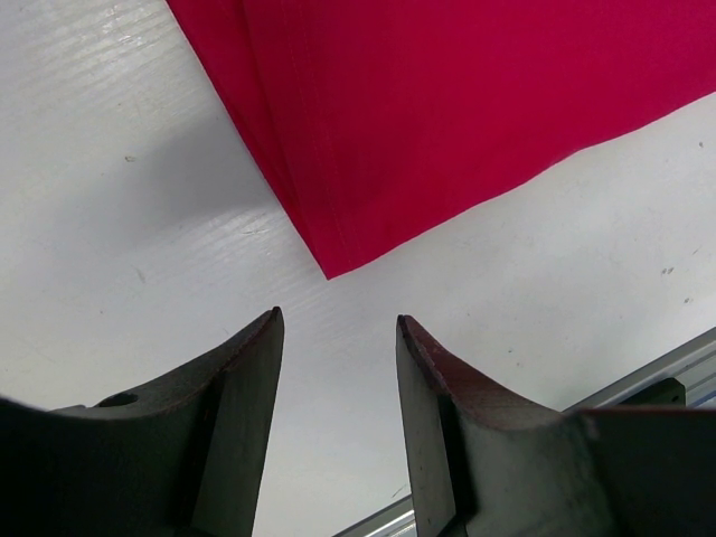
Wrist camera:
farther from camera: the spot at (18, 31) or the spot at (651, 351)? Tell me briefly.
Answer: Looks like the spot at (651, 351).
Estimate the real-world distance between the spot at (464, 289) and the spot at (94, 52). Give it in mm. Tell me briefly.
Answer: 203 mm
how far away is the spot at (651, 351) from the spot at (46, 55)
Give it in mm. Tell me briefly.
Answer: That's roughly 399 mm.
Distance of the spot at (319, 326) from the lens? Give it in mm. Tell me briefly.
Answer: It's roughly 237 mm from the lens.
